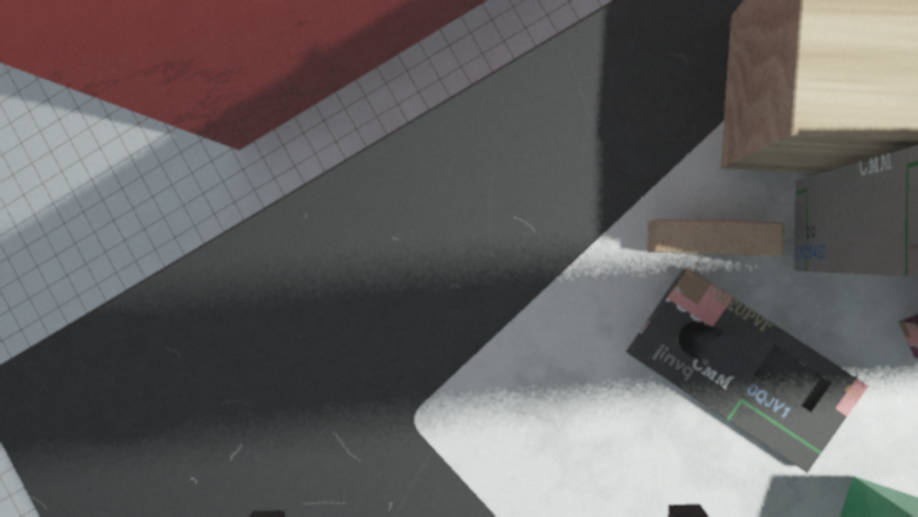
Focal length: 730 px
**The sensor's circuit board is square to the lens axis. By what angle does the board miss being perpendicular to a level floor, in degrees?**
84°

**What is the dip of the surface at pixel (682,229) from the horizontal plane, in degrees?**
1°

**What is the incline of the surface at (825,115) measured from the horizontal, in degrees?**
0°

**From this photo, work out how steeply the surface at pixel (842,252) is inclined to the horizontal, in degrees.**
90°

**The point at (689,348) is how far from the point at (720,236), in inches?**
2.4 inches

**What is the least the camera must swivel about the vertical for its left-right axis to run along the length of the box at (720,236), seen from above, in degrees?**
2°

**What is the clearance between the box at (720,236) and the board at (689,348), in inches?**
0.3 inches

